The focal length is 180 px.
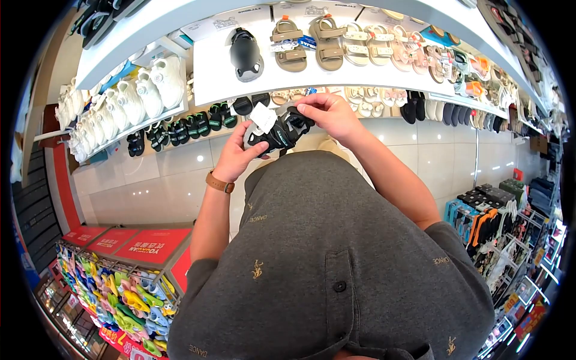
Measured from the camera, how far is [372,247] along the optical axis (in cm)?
18.5

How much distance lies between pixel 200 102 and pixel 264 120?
277mm

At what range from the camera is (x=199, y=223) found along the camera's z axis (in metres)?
0.362

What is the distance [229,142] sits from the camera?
37.6 centimetres

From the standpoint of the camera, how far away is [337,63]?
1.420 feet

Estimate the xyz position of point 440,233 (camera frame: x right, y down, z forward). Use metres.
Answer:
(0.241, 0.083, 0.225)

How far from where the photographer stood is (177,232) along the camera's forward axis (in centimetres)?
135.1

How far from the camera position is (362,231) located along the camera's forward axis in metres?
0.207

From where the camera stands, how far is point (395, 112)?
104.1 cm

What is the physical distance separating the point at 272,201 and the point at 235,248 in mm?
93

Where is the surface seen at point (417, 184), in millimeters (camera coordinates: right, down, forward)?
(237, 2, 298)

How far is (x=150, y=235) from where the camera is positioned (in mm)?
1252

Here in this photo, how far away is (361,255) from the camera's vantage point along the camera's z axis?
17.9 cm

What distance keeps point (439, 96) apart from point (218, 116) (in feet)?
4.171

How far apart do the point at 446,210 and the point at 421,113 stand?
1502 millimetres

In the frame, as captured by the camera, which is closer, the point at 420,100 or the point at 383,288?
the point at 383,288

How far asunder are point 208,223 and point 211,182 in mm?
89

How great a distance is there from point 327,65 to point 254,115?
25.4 cm

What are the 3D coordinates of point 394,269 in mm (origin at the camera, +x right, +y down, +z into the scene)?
(103, 89, 156)
